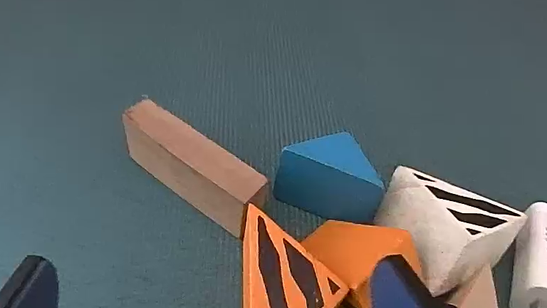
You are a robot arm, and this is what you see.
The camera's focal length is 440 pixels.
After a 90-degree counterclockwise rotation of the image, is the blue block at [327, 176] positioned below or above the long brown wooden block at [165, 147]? above
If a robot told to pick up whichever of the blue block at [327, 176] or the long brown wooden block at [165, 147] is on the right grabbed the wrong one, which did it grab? the long brown wooden block
